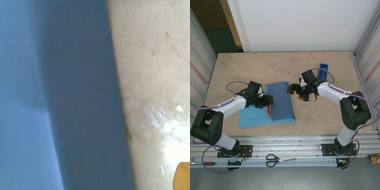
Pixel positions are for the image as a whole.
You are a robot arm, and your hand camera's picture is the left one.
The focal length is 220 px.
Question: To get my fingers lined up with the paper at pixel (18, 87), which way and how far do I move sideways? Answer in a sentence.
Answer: With respect to the gripper tips, the lateral displacement of the paper at pixel (18, 87) is 28 mm left.

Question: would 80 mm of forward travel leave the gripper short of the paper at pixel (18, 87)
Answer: no

